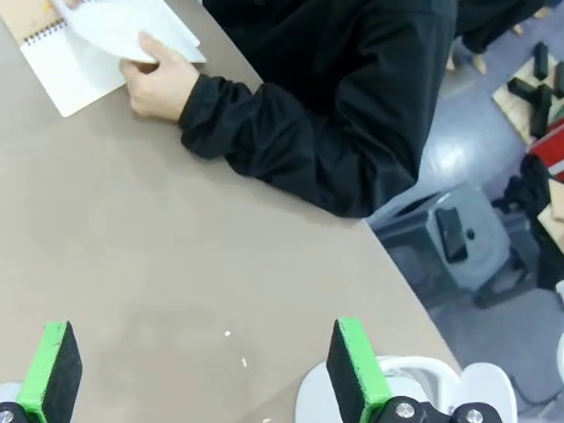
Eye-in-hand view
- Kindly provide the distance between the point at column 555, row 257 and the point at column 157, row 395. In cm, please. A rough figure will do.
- ~124 centimeters
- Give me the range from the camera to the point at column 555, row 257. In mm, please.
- ~1196 millimeters
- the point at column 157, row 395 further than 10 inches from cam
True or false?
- true
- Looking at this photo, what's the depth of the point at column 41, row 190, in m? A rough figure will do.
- ~0.46 meters
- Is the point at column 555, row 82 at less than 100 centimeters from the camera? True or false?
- false
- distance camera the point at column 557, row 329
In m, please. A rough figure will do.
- ~1.72 meters
